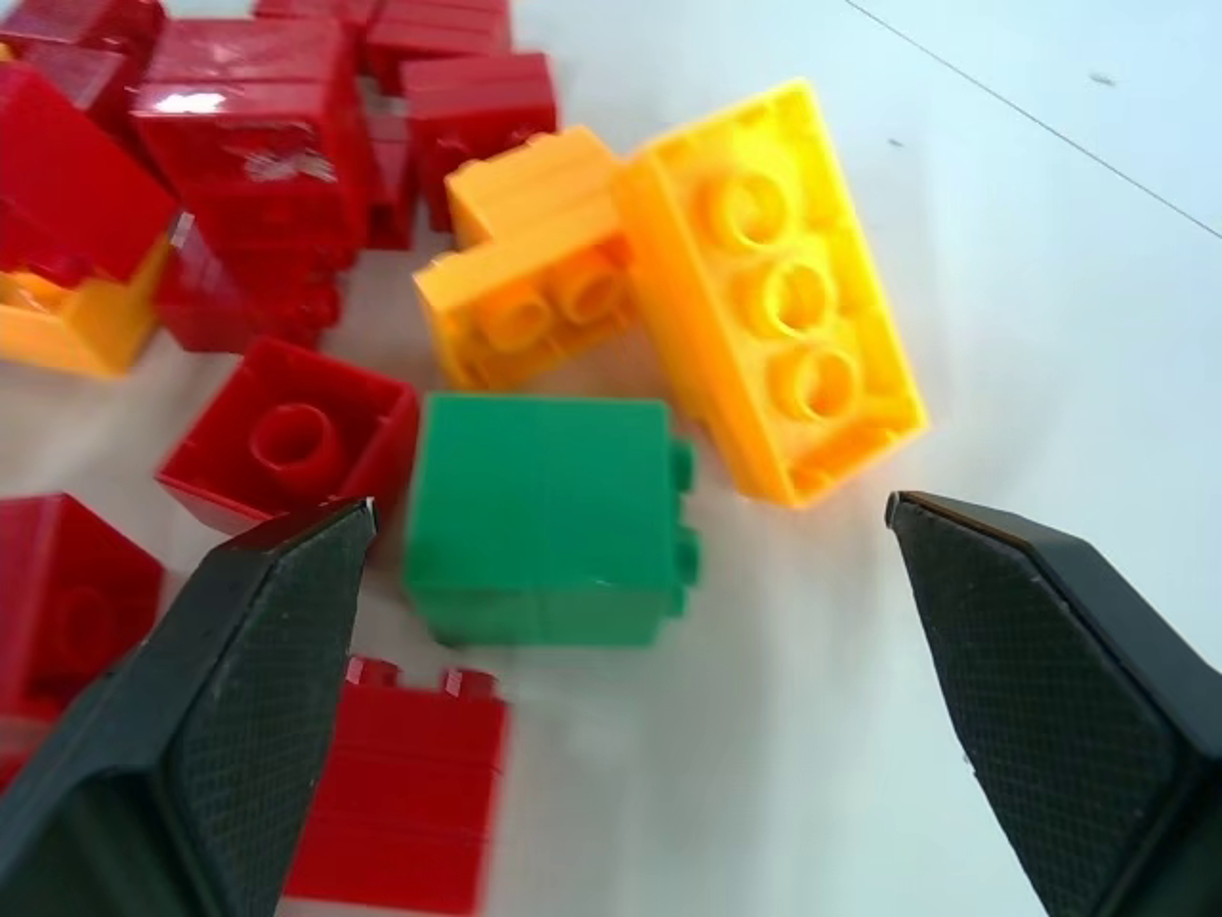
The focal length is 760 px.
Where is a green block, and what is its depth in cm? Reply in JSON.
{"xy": [548, 539], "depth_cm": 10.3}
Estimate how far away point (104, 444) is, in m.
0.141
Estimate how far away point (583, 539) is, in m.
0.103
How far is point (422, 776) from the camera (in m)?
0.097
